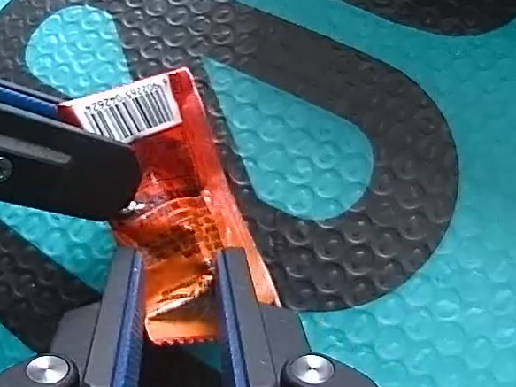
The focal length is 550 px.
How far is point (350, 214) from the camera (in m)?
0.137
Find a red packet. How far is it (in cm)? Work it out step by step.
Position in the image: (182, 213)
Endpoints: (113, 230), (228, 185)
Size in the image = sqrt((228 - 113)^2 + (230 - 185)^2) = 123 px
True size ≈ 3.0 cm
Depth = focal length * true size / size in the image = 550 * 3.0 / 123 = 13.4 cm
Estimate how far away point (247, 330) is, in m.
0.087
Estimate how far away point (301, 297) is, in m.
0.129
